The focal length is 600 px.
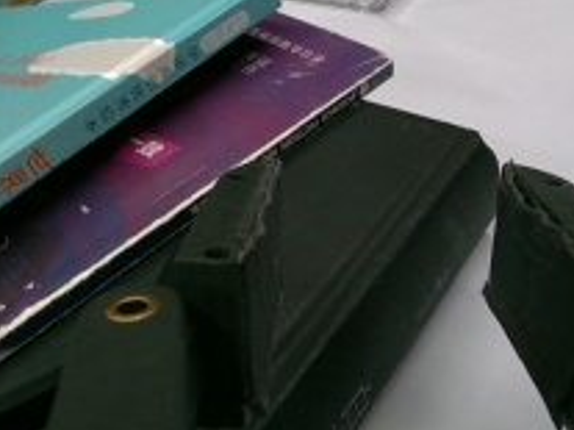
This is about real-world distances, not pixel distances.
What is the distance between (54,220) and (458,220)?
106 millimetres

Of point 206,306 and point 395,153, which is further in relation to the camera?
point 395,153

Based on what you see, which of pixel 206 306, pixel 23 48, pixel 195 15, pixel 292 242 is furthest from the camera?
pixel 23 48

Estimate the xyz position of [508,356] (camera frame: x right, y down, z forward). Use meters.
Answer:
(0.059, 0.038, 0.158)

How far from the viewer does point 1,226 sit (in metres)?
0.164

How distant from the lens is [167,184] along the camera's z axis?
0.536 ft

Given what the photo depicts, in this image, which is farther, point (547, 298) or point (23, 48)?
point (23, 48)

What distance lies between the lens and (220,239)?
0.081 metres

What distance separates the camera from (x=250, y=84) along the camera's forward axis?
0.191 meters

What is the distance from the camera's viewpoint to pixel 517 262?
91 mm

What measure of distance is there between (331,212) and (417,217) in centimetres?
2.2

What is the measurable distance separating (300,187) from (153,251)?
0.135 ft

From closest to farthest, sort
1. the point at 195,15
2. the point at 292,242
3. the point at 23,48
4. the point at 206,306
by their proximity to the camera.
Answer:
the point at 206,306
the point at 292,242
the point at 195,15
the point at 23,48

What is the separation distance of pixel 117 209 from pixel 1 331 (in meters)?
0.039

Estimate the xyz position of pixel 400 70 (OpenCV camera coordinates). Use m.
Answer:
(0.051, -0.065, 0.264)

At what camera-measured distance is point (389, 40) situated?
28.4cm

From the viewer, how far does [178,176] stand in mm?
165

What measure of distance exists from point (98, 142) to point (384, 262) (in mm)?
94

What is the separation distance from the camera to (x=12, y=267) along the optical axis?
0.496ft

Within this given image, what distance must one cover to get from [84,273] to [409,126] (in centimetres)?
9.6

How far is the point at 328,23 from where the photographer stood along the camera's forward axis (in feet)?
1.004

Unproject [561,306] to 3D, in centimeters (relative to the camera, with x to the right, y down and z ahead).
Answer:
(3.6, 1.2, 7.7)

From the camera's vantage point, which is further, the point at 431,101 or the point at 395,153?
the point at 431,101
